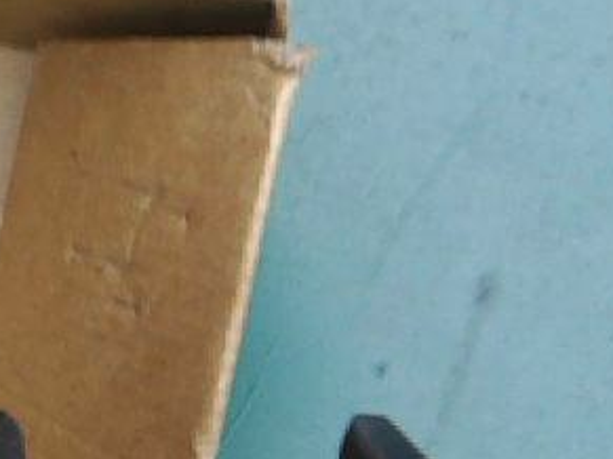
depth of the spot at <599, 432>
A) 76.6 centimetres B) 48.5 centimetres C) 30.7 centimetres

C)

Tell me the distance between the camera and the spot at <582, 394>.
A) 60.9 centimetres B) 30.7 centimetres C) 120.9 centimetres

B)

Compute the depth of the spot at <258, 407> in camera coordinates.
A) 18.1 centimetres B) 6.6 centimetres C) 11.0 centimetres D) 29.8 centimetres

D)

